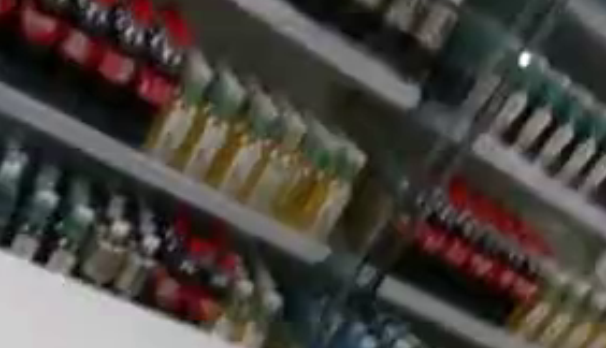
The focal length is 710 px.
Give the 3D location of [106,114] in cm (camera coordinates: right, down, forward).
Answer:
(-36.3, -10.7, 129.2)

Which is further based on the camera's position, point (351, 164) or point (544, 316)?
point (544, 316)

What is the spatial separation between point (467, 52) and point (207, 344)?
979 mm

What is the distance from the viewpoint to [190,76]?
4.261 ft

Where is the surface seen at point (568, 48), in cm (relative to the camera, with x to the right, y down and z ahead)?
(63.0, -29.6, 179.3)

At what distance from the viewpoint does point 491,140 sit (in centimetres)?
151.4

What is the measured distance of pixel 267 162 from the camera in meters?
1.386

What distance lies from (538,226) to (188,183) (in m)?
1.162

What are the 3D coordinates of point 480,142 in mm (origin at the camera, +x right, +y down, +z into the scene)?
(359, -60, 1502)

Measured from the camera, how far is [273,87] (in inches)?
67.53

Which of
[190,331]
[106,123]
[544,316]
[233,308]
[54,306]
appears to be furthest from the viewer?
[544,316]

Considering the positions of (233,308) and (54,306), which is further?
(233,308)

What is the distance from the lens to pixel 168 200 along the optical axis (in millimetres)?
1545

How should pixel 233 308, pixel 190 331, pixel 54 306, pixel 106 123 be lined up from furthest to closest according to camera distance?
1. pixel 233 308
2. pixel 106 123
3. pixel 190 331
4. pixel 54 306

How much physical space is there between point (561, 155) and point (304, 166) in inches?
24.51

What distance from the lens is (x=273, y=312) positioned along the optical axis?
1.482 metres

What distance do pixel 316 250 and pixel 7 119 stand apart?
0.671 m

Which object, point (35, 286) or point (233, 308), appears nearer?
point (35, 286)

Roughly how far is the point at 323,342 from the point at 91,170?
0.610 metres

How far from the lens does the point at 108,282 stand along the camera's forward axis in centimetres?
135.0

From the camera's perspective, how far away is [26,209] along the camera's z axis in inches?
49.94

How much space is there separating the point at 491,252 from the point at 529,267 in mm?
123

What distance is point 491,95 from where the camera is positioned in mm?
1343
